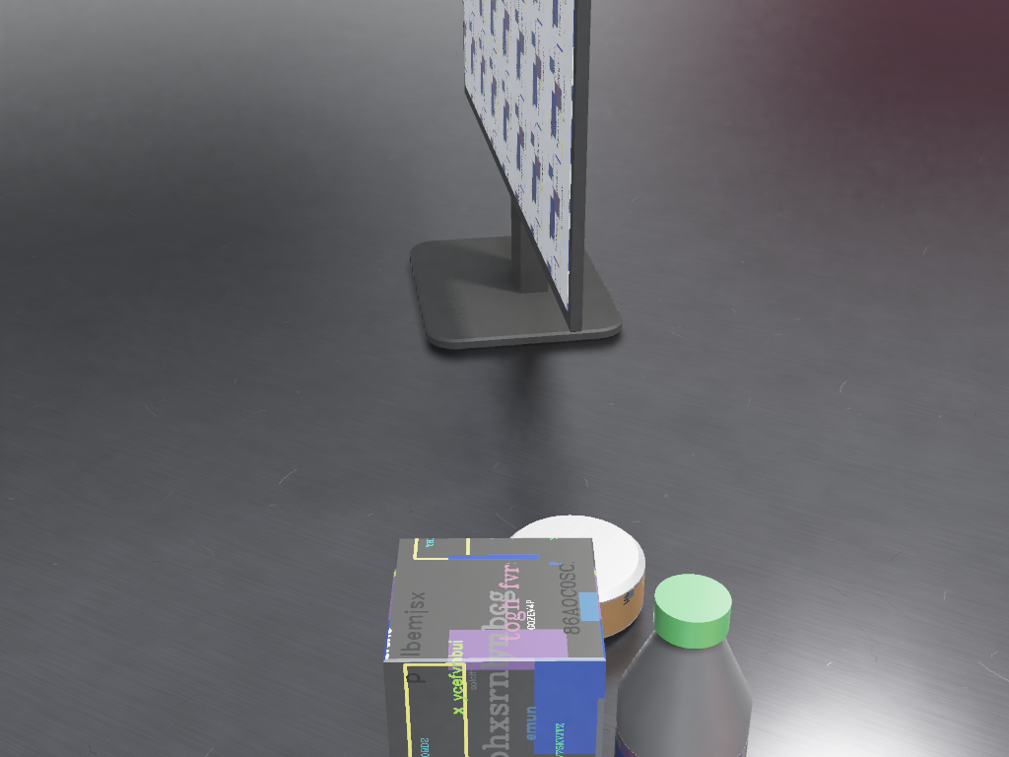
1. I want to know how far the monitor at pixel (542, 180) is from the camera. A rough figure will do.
The camera is 0.89 meters from the monitor at pixel (542, 180).
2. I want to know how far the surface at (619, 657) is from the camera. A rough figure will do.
The camera is 0.70 meters from the surface at (619, 657).
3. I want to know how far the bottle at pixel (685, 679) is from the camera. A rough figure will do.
The camera is 0.48 meters from the bottle at pixel (685, 679).
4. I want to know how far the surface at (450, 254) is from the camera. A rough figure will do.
The camera is 1.18 meters from the surface at (450, 254).
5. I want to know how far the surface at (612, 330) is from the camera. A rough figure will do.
The camera is 1.04 meters from the surface at (612, 330).
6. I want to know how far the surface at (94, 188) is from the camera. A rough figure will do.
The camera is 1.37 meters from the surface at (94, 188).
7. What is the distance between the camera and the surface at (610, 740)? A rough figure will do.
Somewhere near 0.64 meters.
